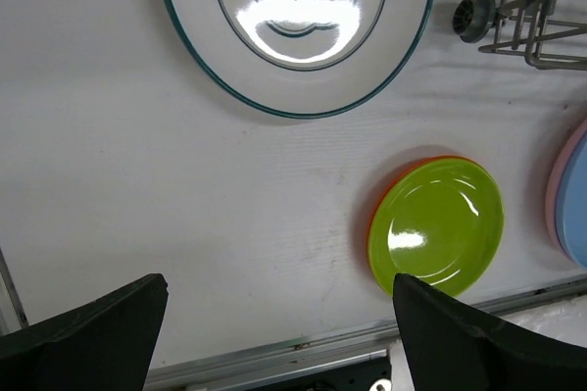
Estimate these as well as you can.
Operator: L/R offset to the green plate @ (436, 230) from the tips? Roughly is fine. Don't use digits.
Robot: Right: six inches.
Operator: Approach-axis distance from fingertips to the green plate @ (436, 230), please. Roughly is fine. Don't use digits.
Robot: Seven inches.
